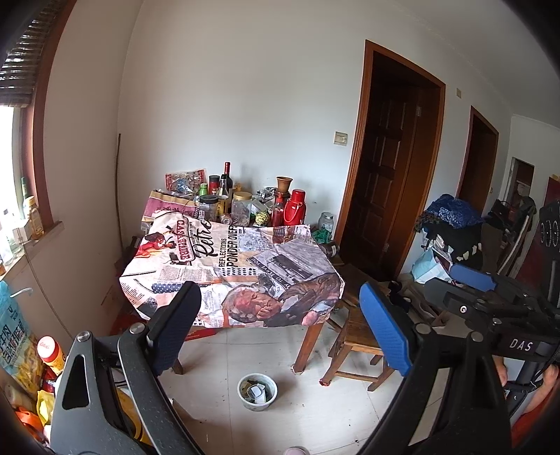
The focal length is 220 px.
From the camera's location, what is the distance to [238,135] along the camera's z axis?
1150 mm

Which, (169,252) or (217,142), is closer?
(169,252)

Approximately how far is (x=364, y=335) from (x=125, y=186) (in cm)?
158.0

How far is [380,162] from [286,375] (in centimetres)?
205.8

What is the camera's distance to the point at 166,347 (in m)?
0.075

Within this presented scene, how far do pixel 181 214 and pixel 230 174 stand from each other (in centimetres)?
45.7

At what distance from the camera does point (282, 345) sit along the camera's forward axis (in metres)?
1.206

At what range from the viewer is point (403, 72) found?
121.1 centimetres

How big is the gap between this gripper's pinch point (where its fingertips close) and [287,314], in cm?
64.9

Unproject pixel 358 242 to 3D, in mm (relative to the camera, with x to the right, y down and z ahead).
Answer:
(909, 189, 2394)

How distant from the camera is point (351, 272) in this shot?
1.256 metres

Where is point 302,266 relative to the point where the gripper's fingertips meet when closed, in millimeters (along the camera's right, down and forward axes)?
(84, 115, 651)

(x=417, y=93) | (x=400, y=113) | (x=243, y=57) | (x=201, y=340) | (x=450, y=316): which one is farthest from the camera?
(x=400, y=113)

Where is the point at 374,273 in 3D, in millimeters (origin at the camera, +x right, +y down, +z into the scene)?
(993, 501, 2073)

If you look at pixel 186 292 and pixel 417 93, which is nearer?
pixel 186 292

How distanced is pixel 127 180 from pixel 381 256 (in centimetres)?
235.4

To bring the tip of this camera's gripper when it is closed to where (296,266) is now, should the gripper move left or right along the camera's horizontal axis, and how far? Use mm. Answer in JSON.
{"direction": "right", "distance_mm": 60}

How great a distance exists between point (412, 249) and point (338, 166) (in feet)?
3.762

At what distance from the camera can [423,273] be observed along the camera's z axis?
1356mm

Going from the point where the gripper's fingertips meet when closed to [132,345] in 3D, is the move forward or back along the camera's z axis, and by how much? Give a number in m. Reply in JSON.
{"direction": "back", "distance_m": 0.068}

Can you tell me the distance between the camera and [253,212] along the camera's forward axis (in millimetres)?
1129

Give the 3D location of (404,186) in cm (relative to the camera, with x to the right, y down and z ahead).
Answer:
(116.9, -37.2, 176.3)

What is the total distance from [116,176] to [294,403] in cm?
168.5

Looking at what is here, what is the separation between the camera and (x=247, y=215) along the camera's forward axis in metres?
1.042

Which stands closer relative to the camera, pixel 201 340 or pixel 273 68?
pixel 273 68

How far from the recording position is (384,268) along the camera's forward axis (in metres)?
2.045

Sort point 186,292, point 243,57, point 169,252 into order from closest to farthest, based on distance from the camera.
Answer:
1. point 186,292
2. point 169,252
3. point 243,57
